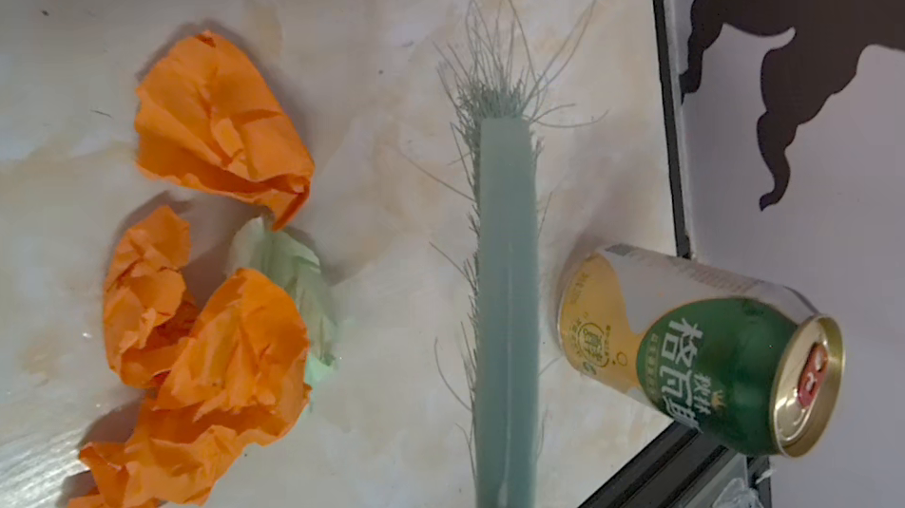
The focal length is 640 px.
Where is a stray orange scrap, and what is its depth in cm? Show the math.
Position in the image: (216, 131)
Endpoints: (203, 190), (255, 67)
Size in the image = sqrt((255 - 203)^2 + (190 - 67)^2) = 134 px
True size ≈ 4.0 cm
Distance from the camera = focal length * true size / size in the image = 640 * 4.0 / 134 = 19.1 cm
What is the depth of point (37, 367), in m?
0.188
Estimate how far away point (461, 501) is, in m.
0.296
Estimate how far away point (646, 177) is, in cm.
34.7
